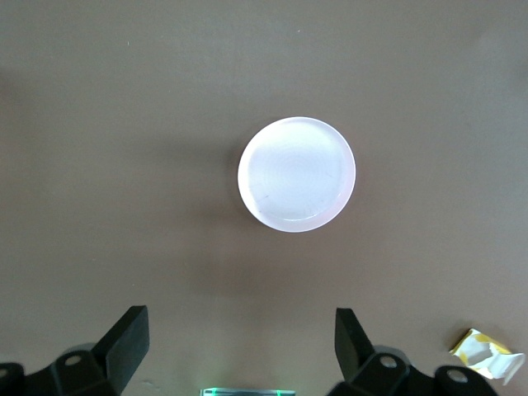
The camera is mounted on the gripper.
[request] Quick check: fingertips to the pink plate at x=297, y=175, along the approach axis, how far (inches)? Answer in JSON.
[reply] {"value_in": 14.0}
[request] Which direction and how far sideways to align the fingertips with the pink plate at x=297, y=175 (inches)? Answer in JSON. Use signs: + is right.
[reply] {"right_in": 2.5}
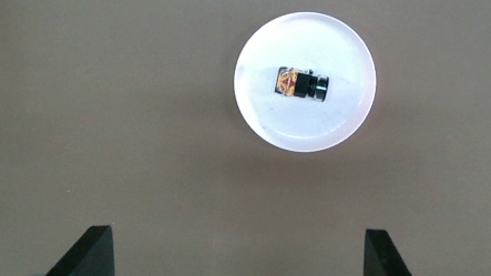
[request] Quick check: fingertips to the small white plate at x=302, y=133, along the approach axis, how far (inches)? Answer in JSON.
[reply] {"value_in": 16.3}
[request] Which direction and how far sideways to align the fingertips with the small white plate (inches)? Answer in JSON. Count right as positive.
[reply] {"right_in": 2.2}
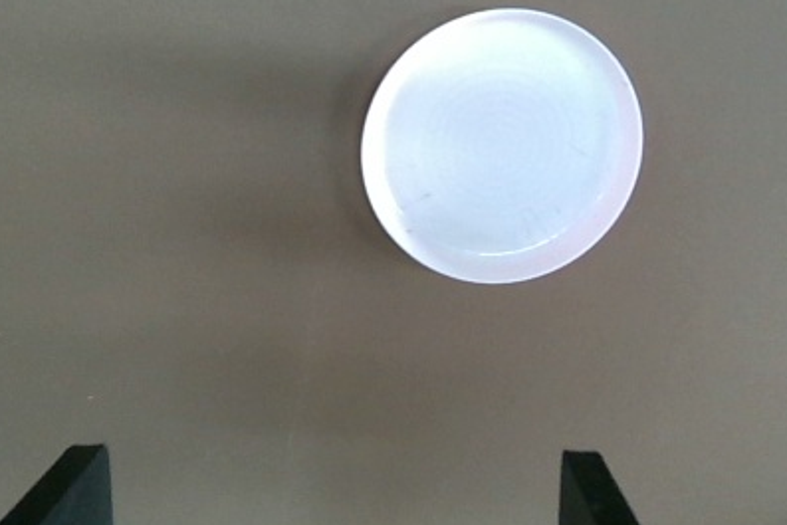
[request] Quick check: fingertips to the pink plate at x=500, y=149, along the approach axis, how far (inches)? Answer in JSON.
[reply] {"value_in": 13.9}
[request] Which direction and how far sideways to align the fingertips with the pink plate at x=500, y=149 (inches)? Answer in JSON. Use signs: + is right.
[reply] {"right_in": 3.4}
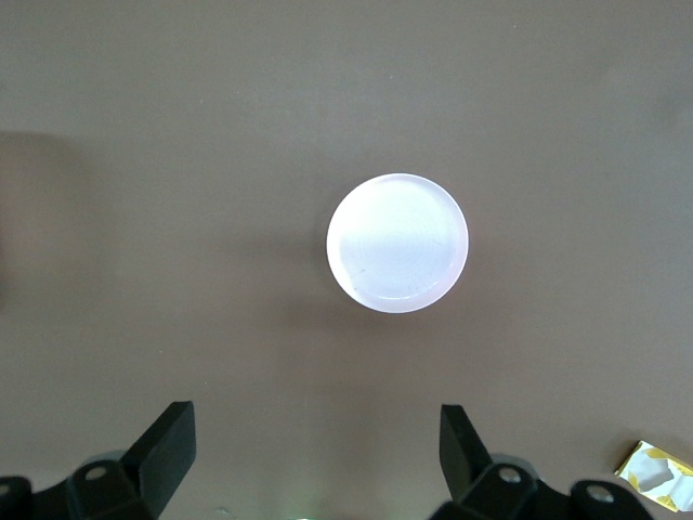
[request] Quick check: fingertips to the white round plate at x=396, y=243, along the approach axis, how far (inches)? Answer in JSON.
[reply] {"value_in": 15.8}
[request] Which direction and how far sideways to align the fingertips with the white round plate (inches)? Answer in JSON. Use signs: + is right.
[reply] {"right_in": 3.1}
